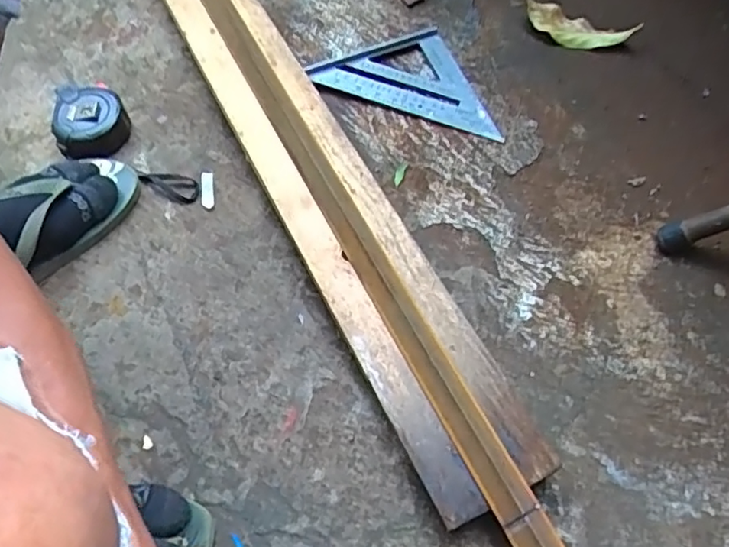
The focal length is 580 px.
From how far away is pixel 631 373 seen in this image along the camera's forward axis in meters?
0.53

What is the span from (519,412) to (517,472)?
0.05m

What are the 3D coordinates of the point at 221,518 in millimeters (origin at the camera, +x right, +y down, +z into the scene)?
(-119, 205, 486)

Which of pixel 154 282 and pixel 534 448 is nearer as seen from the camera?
pixel 534 448

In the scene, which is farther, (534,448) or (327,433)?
(327,433)

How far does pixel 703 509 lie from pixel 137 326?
1.733 feet

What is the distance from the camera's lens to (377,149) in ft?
2.15

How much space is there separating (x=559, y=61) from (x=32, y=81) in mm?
656

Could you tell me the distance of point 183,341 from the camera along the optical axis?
22.04 inches

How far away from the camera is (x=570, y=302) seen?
22.25 inches

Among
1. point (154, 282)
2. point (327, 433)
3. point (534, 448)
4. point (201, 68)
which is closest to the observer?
point (534, 448)

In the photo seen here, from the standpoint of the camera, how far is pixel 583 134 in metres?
0.66

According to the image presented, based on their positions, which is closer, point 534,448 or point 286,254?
point 534,448

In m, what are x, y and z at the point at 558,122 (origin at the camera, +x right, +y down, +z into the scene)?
(0.221, -0.173, 0.665)

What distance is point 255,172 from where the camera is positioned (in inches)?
24.26

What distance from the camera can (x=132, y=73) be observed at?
0.72 m

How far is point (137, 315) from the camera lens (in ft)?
1.89

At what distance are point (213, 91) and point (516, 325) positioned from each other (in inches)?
16.69

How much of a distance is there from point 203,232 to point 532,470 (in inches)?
15.66

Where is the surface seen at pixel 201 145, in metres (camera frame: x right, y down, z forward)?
(-0.186, -0.146, 0.665)

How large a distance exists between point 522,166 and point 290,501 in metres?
0.42

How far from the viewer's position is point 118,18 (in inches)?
30.38

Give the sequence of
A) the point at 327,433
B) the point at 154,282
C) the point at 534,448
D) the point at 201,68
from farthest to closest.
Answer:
the point at 201,68 → the point at 154,282 → the point at 327,433 → the point at 534,448
